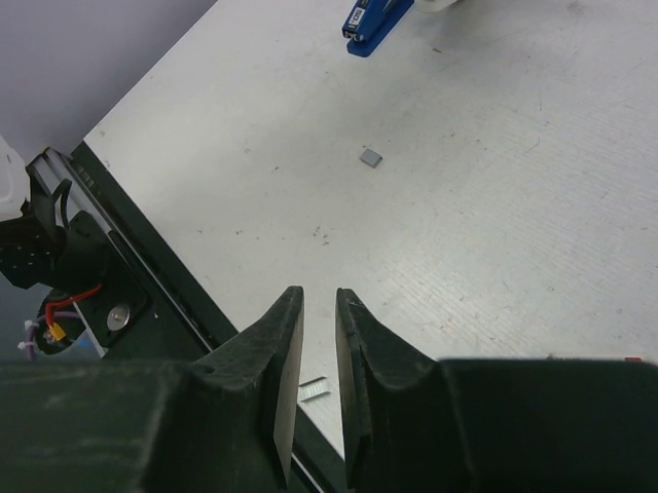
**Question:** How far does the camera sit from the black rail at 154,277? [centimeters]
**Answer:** 44.0 centimeters.

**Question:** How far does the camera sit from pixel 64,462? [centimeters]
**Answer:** 2.9 centimeters.

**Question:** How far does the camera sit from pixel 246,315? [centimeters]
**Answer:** 37.4 centimeters.

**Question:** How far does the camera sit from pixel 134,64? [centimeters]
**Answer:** 64.6 centimeters.

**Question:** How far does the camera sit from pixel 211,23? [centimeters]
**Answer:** 60.8 centimeters.

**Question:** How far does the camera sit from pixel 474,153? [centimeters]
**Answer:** 35.5 centimeters.

